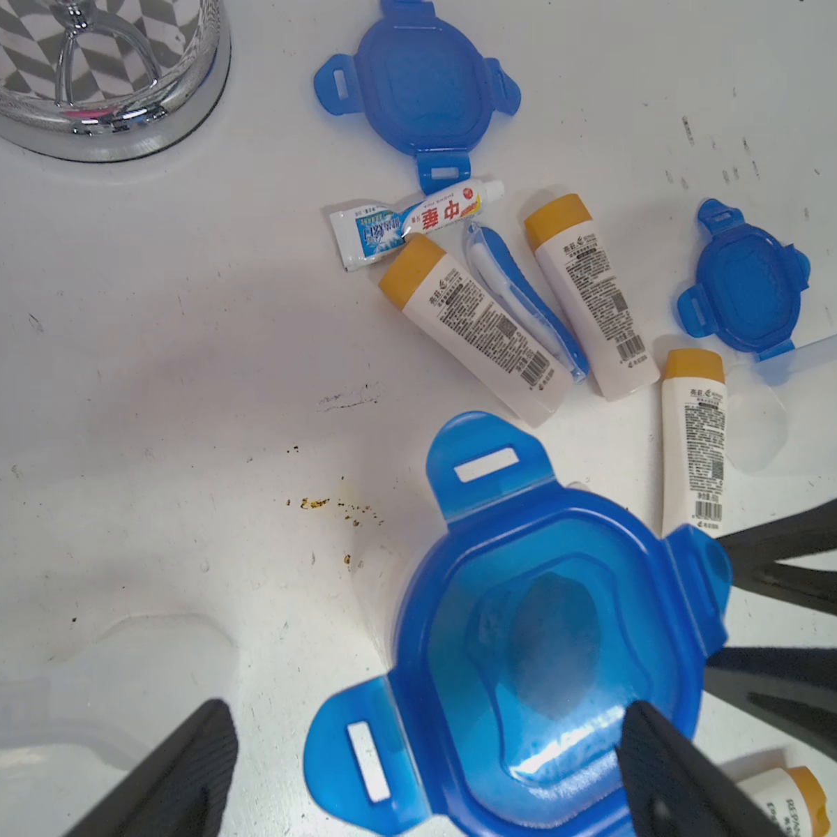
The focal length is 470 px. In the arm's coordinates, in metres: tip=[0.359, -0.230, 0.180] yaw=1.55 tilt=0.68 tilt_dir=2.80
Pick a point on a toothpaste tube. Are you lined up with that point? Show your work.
Toothpaste tube: at (372, 228)
Where the gripper would land, going straight down: (384, 679)
Error right in the image ≈ 0.016 m (measured parallel to the ground, though from here the point appears left of the landing spot)
Error up in the image ≈ 0.193 m
Image right, in the arm's axes = (cos(yaw), sin(yaw)) = (cos(1.55), sin(1.55)) = (0.021, 1.000)
Image up, in the arm's axes = (-sin(yaw), cos(yaw)) = (-1.000, 0.021)
Move = error right × image right + error up × image up = 0.016 × (0.021, 1.000) + 0.193 × (-1.000, 0.021) = (-0.193, 0.020) m
Target = tip + move = (0.359, -0.230) + (-0.193, 0.020) = (0.166, -0.210) m
Distance to move = √((-0.193)² + 0.020²) = 0.194 m
Lined up (within 0.02 m)? 0.194 ≥ 0.02, so no
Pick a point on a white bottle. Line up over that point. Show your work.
White bottle: at (562, 228)
Where the gripper would land, going straight down: (384, 679)
Error right in the image ≈ 0.130 m
Error up in the image ≈ 0.205 m
Image right, in the arm's axes = (cos(yaw), sin(yaw)) = (cos(1.55), sin(1.55)) = (0.021, 1.000)
Image up, in the arm's axes = (-sin(yaw), cos(yaw)) = (-1.000, 0.021)
Move = error right × image right + error up × image up = 0.130 × (0.021, 1.000) + 0.205 × (-1.000, 0.021) = (-0.202, 0.134) m
Target = tip + move = (0.359, -0.230) + (-0.202, 0.134) = (0.157, -0.096) m
Distance to move = √((-0.202)² + 0.134²) = 0.242 m
Lined up to begin with (within 0.02 m)? 0.242 ≥ 0.02, so no
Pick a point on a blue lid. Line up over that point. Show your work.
Blue lid: at (427, 91)
Where the gripper would land, going straight down: (384, 679)
Error right in the image ≈ 0.048 m
Error up in the image ≈ 0.281 m
Image right, in the arm's axes = (cos(yaw), sin(yaw)) = (cos(1.55), sin(1.55)) = (0.021, 1.000)
Image up, in the arm's axes = (-sin(yaw), cos(yaw)) = (-1.000, 0.021)
Move = error right × image right + error up × image up = 0.048 × (0.021, 1.000) + 0.281 × (-1.000, 0.021) = (-0.280, 0.054) m
Target = tip + move = (0.359, -0.230) + (-0.280, 0.054) = (0.079, -0.176) m
Distance to move = √((-0.280)² + 0.054²) = 0.285 m
Lined up to begin with (within 0.02 m)? 0.285 ≥ 0.02, so no
